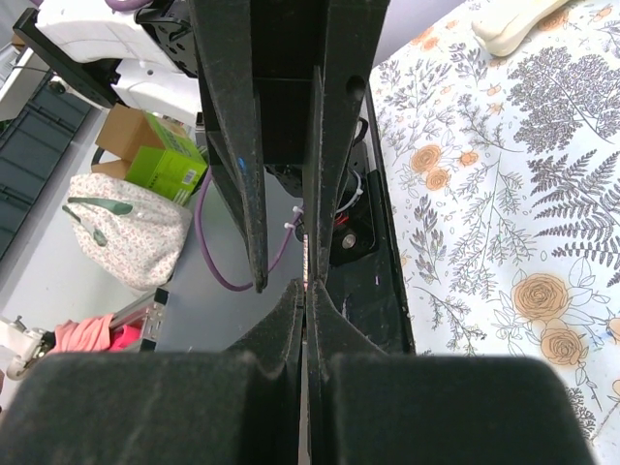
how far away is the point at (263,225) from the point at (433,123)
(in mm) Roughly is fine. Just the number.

395

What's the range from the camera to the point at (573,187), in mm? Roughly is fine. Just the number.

322

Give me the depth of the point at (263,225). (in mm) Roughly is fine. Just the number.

148

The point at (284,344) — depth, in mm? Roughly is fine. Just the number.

83

